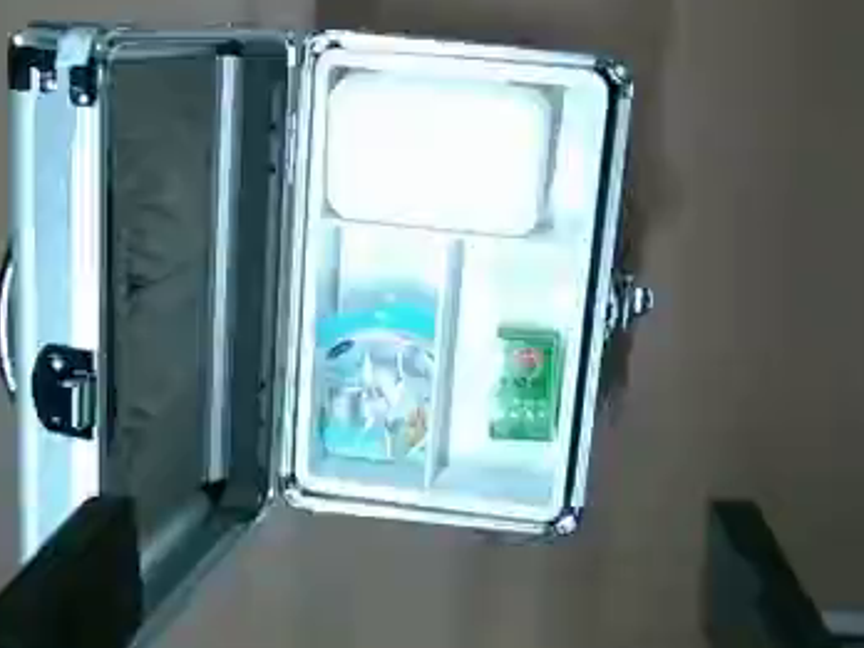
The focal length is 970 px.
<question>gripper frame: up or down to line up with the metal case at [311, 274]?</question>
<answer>down</answer>
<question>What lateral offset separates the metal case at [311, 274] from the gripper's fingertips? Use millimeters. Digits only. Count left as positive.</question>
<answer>85</answer>
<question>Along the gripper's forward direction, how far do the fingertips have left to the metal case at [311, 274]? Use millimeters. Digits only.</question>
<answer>345</answer>
